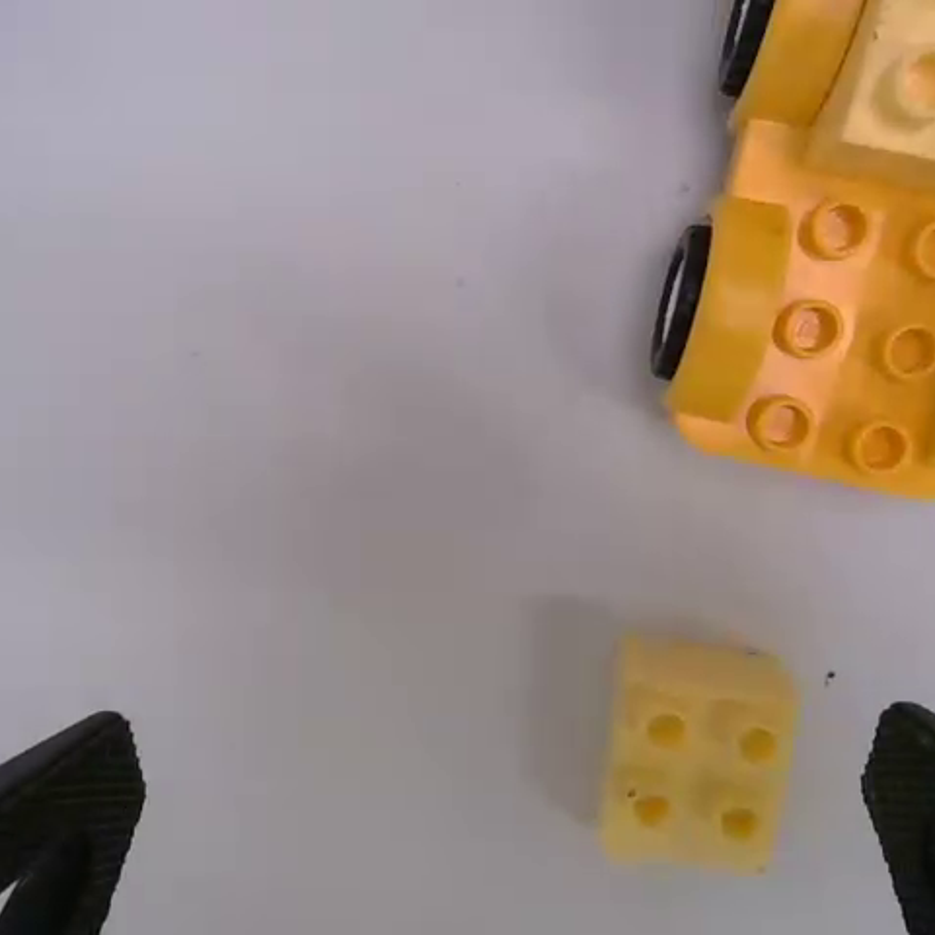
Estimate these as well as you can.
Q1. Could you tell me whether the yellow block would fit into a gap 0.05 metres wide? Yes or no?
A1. Yes.

